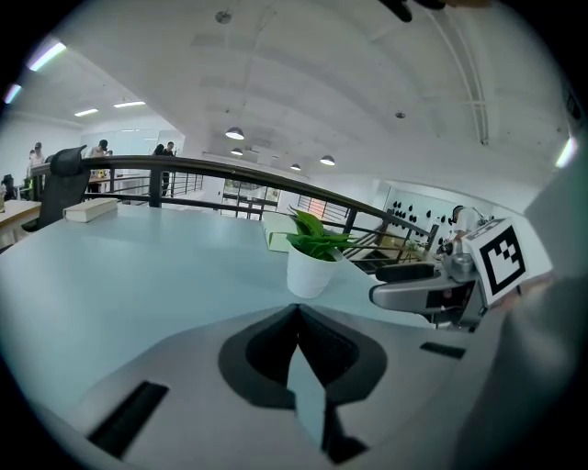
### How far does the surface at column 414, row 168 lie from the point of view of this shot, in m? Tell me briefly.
About 2.76 metres.

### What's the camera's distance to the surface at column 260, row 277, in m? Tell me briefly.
Looks like 0.29 metres.

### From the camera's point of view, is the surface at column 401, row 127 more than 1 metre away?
Yes

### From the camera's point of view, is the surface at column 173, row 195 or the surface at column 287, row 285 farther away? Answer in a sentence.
My answer is the surface at column 173, row 195.

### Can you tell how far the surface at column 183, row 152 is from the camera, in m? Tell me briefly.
About 3.67 metres.

